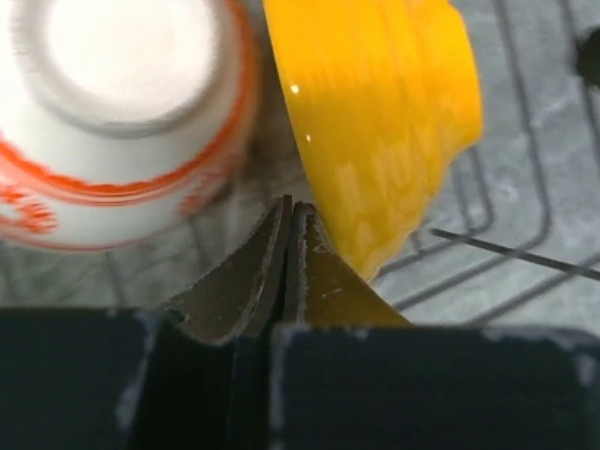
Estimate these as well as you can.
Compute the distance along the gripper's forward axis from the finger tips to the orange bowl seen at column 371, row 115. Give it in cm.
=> 1.5 centimeters.
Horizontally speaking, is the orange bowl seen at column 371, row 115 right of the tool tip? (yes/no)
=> Yes.
